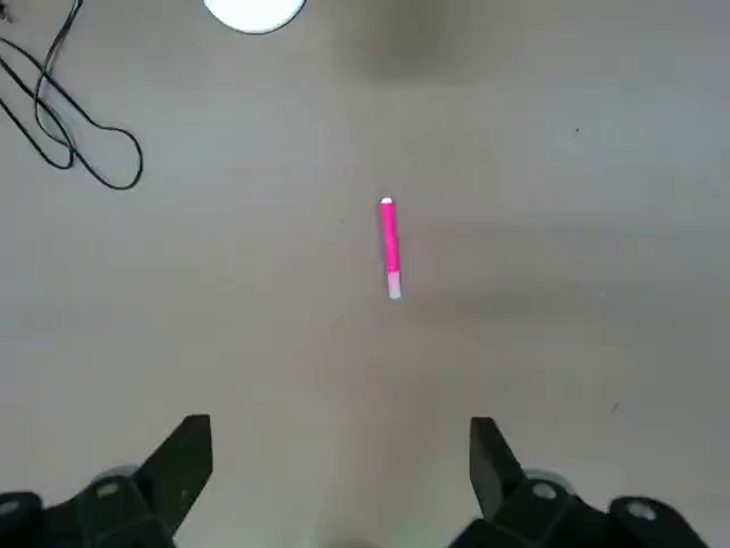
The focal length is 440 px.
Along the tool's up/down axis, how far is the pink marker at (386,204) from the gripper's pointing line, in mm? Use signs: + is up.
94

Along the gripper's pointing direction, would the pink marker lie beyond a 190 mm advance? Return a boolean.
true

which way to nudge the arm for the pink marker, left or right
right

